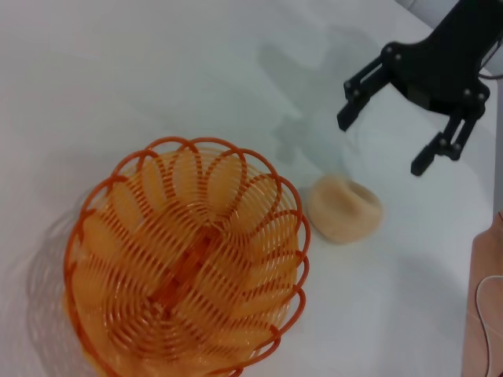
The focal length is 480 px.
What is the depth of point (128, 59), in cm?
41.1
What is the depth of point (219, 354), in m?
0.277
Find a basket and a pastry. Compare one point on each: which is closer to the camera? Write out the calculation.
Basket: at (185, 263), depth ~ 29.9 cm
Pastry: at (344, 207), depth ~ 37.1 cm
Depths: 29.9 < 37.1
Closer: basket
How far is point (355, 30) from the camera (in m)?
0.659
